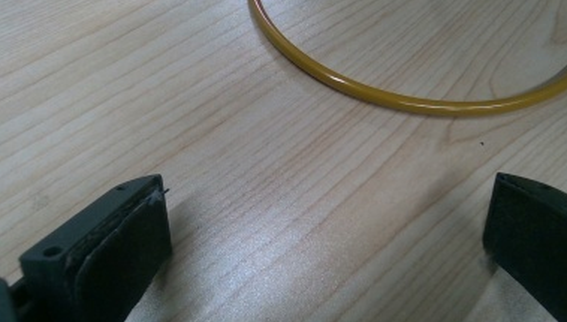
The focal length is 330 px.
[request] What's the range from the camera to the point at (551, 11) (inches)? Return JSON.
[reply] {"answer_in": 5.5}
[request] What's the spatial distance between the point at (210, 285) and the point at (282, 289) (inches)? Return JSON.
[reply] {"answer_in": 0.8}
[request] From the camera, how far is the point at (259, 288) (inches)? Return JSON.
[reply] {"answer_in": 3.6}
